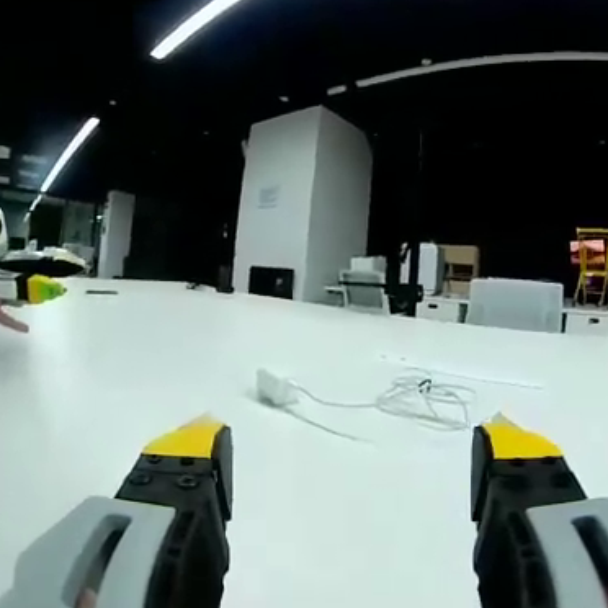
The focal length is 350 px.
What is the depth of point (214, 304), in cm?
109.3
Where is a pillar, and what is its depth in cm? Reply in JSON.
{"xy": [303, 200], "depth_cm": 315.3}
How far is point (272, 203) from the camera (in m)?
3.316
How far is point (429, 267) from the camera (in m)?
2.628
